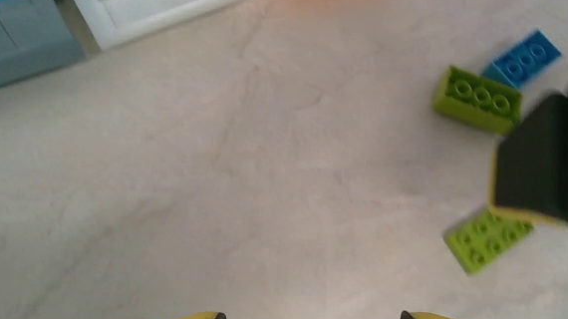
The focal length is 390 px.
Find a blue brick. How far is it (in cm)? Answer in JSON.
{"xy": [523, 57], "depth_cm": 32.2}
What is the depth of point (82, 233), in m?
0.25
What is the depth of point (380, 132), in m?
0.30
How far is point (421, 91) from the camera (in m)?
0.32
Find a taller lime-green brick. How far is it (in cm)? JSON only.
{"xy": [477, 99], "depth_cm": 31.1}
